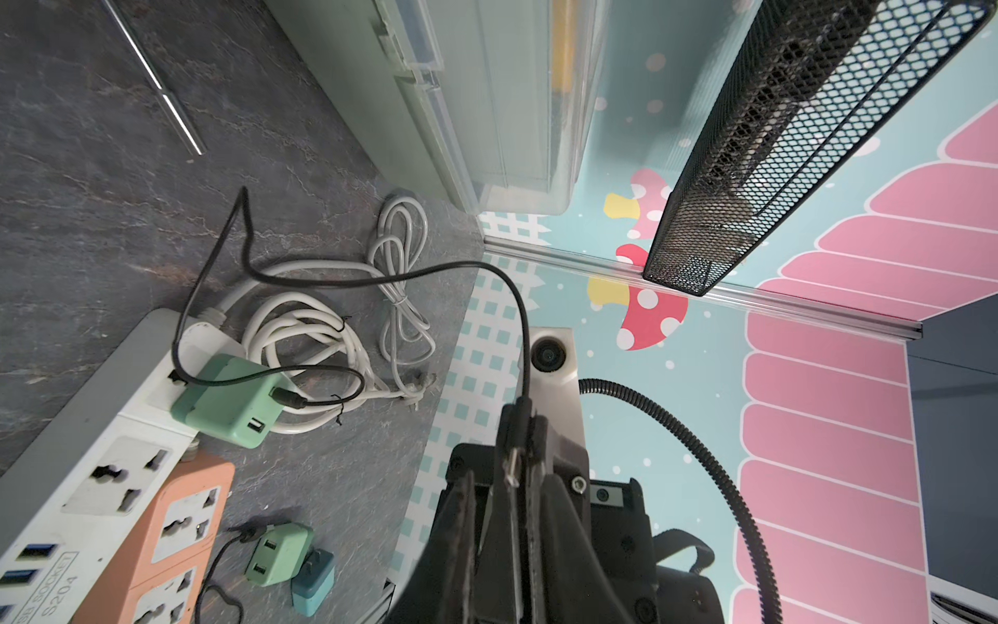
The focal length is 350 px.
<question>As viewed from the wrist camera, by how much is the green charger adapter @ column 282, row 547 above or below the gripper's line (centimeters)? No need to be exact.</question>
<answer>25 cm down</answer>
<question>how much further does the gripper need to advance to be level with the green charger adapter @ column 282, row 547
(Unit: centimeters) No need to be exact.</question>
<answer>13 cm</answer>
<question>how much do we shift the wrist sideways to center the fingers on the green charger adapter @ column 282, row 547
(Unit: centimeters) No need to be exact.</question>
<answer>21 cm left</answer>
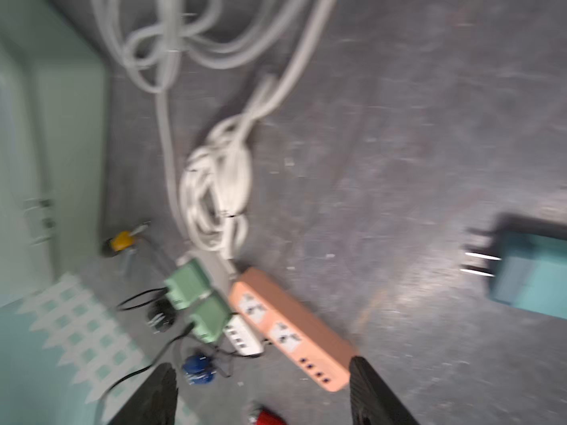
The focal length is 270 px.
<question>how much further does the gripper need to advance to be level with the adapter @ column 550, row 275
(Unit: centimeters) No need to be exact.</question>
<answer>7 cm</answer>
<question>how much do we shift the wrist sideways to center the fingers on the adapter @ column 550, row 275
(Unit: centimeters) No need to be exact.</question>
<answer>17 cm right</answer>
